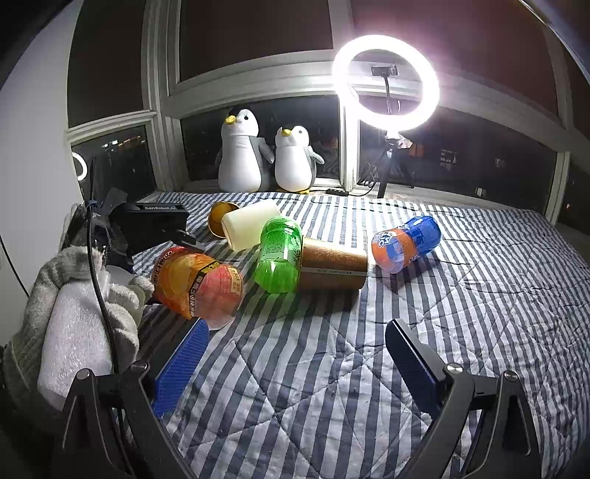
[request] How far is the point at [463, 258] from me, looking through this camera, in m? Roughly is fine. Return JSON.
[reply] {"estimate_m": 0.34}
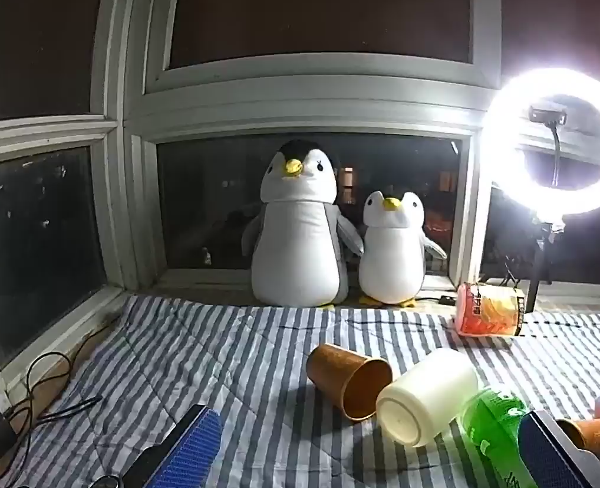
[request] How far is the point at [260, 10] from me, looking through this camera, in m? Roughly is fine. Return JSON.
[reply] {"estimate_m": 0.62}
